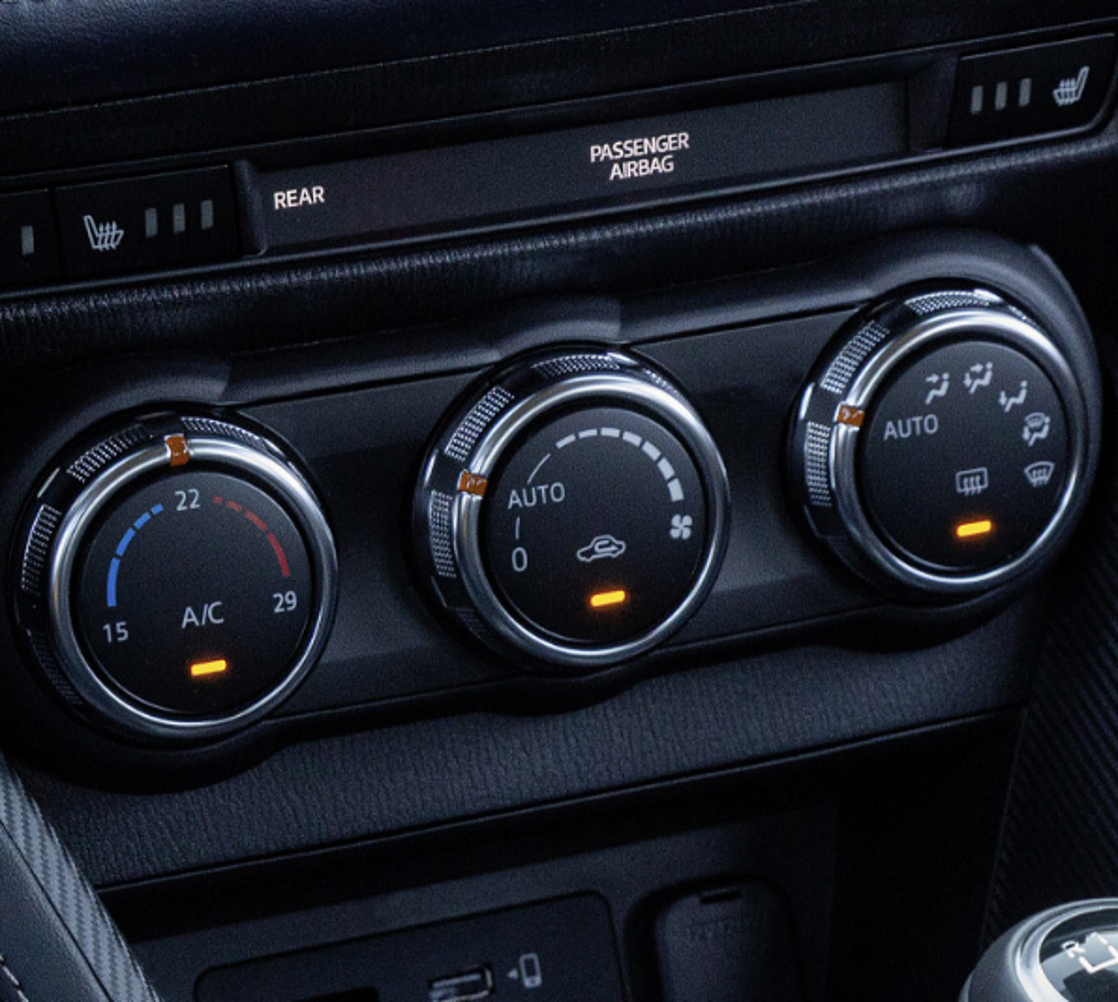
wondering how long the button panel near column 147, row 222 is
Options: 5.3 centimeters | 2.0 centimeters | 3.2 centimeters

3.2 centimeters

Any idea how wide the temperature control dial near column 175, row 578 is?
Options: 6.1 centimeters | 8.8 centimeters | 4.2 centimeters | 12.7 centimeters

6.1 centimeters

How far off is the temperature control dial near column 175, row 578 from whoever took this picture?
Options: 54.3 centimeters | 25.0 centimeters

54.3 centimeters

